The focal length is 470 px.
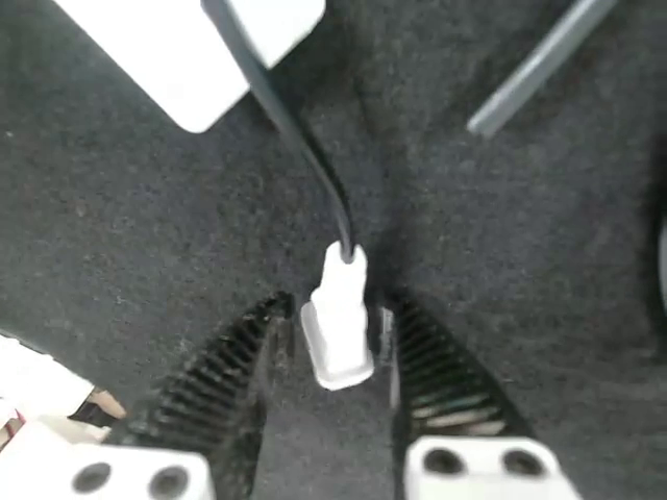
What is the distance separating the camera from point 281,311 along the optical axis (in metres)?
0.117

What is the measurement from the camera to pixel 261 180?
110 mm

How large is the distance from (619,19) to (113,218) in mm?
122

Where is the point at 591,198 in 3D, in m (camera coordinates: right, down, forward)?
(0.052, -0.009, 0.094)

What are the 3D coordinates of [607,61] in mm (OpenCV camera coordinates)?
(46, -30, 79)

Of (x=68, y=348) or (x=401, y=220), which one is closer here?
(x=401, y=220)

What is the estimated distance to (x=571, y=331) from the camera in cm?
11.5

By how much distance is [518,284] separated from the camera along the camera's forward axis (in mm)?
110

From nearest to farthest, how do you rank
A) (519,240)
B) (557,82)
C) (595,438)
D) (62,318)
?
(557,82), (519,240), (595,438), (62,318)

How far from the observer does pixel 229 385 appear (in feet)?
0.312

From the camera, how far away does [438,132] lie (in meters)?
0.093

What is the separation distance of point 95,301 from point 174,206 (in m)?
0.058

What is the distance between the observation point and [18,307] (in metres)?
0.171

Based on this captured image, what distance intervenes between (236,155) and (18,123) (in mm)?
58

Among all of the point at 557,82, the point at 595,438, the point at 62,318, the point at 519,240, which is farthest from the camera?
the point at 62,318

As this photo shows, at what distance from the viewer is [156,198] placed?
12.2cm

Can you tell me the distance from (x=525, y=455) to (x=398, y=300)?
50 mm

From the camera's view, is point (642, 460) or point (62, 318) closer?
point (642, 460)

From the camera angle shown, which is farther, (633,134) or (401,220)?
(401,220)

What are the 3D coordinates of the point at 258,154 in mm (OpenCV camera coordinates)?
(-15, -20, 106)

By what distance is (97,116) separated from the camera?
0.363ft

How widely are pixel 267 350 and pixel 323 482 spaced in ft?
0.376
